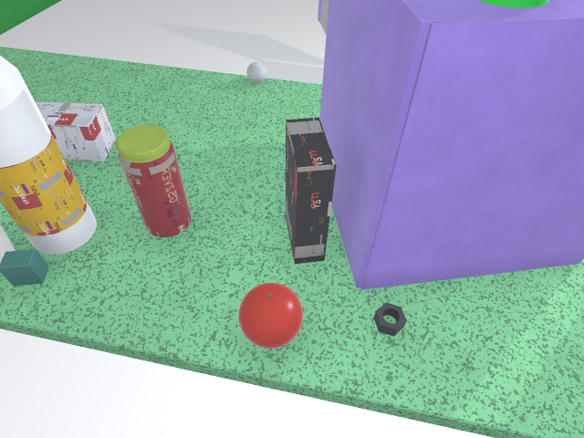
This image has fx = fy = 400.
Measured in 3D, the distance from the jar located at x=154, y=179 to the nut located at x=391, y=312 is 13.1 inches.
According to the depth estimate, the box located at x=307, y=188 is 17.3 inches from the camera.
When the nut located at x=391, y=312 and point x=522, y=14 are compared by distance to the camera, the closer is point x=522, y=14.
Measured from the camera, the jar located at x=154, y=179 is 19.1 inches away.
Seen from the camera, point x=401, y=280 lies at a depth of 20.2 inches.
